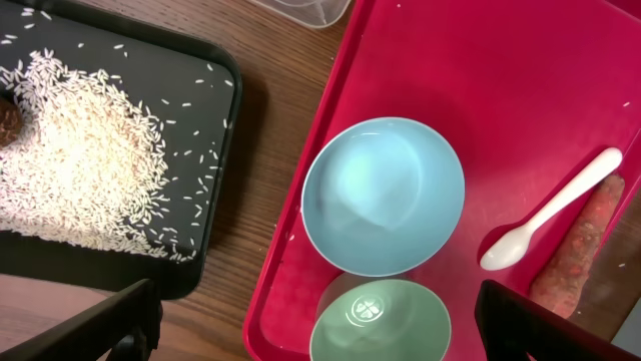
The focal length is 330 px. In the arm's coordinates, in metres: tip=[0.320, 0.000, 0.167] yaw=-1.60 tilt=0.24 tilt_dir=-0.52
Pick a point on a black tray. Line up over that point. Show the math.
Black tray: at (36, 259)
Where the gripper would land: (296, 174)
Offset right in the image ≈ -0.196 m
Offset up in the image ≈ -0.062 m
Image right, in the arm's axes = (cos(yaw), sin(yaw)) = (cos(-1.60), sin(-1.60)) = (-0.029, -1.000)
Image up, in the arm's axes = (-sin(yaw), cos(yaw)) = (1.000, -0.029)
Move = offset right * image right + offset up * image up = -0.196 * (-0.029, -1.000) + (-0.062) * (1.000, -0.029) = (-0.056, 0.198) m
New position = tip + move = (0.320, 0.000) + (-0.056, 0.198) = (0.264, 0.198) m
Distance to move = sqrt((-0.056)^2 + 0.198^2) = 0.206 m
Lined up already (within 0.02 m)? 0.206 >= 0.02, so no
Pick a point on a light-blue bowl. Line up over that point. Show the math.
Light-blue bowl: at (384, 190)
Where the gripper would land: (296, 174)
Offset right in the image ≈ 0.076 m
Offset up in the image ≈ -0.017 m
Image right, in the arm's axes = (cos(yaw), sin(yaw)) = (cos(-1.60), sin(-1.60)) = (-0.029, -1.000)
Image up, in the arm's axes = (-sin(yaw), cos(yaw)) = (1.000, -0.029)
Move = offset right * image right + offset up * image up = 0.076 * (-0.029, -1.000) + (-0.017) * (1.000, -0.029) = (-0.019, -0.076) m
New position = tip + move = (0.320, 0.000) + (-0.019, -0.076) = (0.301, -0.076) m
Distance to move = sqrt((-0.019)^2 + (-0.076)^2) = 0.078 m
Lined up already (within 0.02 m)? 0.078 >= 0.02, so no
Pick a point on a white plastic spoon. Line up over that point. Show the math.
White plastic spoon: at (506, 252)
Where the gripper would land: (296, 174)
Offset right in the image ≈ 0.196 m
Offset up in the image ≈ -0.078 m
Image right, in the arm's axes = (cos(yaw), sin(yaw)) = (cos(-1.60), sin(-1.60)) = (-0.029, -1.000)
Image up, in the arm's axes = (-sin(yaw), cos(yaw)) = (1.000, -0.029)
Move = offset right * image right + offset up * image up = 0.196 * (-0.029, -1.000) + (-0.078) * (1.000, -0.029) = (-0.084, -0.194) m
New position = tip + move = (0.320, 0.000) + (-0.084, -0.194) = (0.236, -0.194) m
Distance to move = sqrt((-0.084)^2 + (-0.194)^2) = 0.211 m
Lined up already (within 0.02 m)? 0.211 >= 0.02, so no
